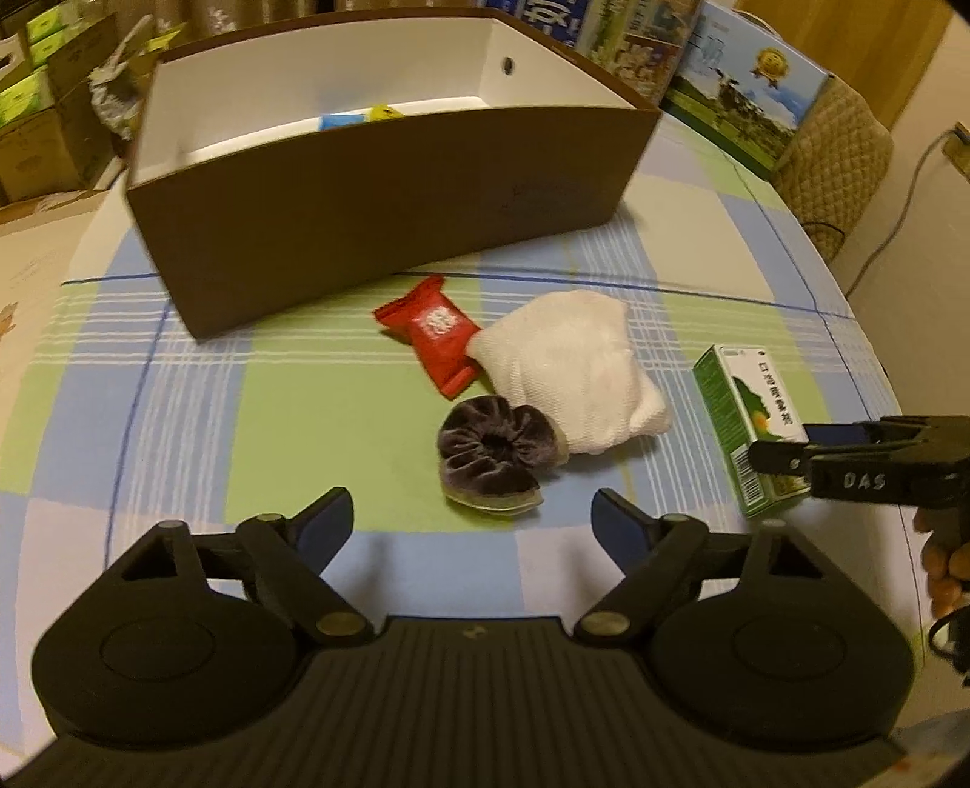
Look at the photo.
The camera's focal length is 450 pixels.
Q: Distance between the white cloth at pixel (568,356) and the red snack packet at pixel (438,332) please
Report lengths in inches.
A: Approximately 3.0 in.
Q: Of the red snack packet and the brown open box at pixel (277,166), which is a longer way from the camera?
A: The red snack packet.
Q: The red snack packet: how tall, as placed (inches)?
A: Approximately 1.0 in.
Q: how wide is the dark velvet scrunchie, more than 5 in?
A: No.
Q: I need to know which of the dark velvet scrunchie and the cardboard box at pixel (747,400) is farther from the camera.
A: The cardboard box.
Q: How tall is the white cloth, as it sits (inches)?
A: Approximately 2.6 in.
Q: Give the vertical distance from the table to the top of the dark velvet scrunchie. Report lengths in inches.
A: Approximately 1.4 in.
